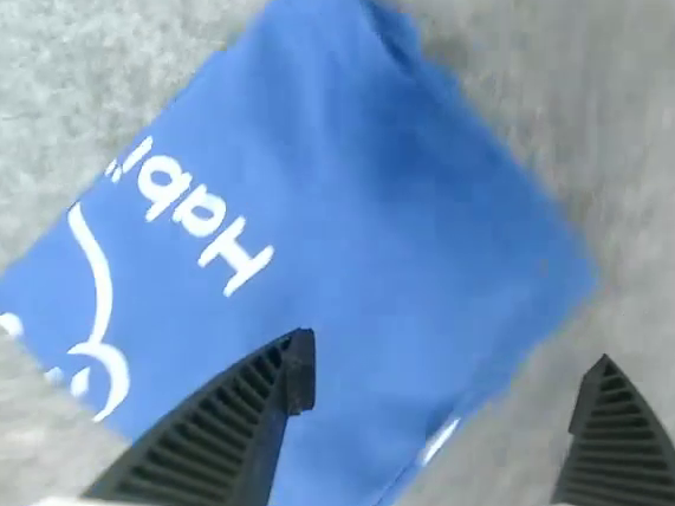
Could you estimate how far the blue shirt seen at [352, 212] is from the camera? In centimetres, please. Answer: 19.1 centimetres
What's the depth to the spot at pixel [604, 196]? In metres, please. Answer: 0.184 metres
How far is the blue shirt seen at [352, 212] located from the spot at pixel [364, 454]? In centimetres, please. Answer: 9.5 centimetres
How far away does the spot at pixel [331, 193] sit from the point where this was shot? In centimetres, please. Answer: 19.0 centimetres
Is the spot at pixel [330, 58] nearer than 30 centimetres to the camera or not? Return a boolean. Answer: true
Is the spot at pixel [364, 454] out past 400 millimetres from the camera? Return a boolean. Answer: false
